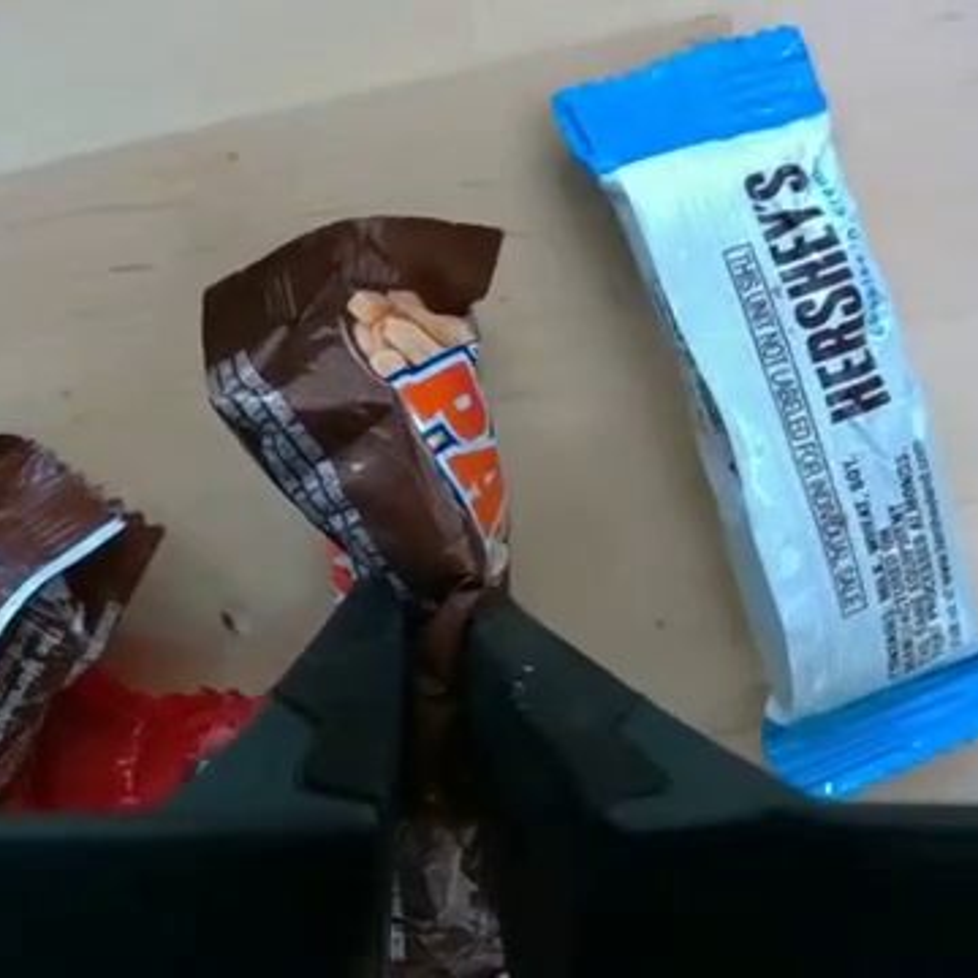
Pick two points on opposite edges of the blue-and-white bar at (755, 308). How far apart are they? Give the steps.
Physical size ≈ 9.0 cm
Edge pixels: (668, 60), (915, 762)
Size in pixels = √((915 − 668)² + (762 − 60)²) = 744 px
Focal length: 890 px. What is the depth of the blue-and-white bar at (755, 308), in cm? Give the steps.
Distance = focal length × physical size / size in pixels = 890 × 9.0 / 744 = 10.8 cm
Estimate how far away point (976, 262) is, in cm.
11.2
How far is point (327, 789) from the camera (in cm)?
6.1
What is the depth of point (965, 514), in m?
0.115
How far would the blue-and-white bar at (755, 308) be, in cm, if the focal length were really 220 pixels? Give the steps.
Distance = focal length × physical size / size in pixels = 220 × 9.0 / 744 = 2.7 cm
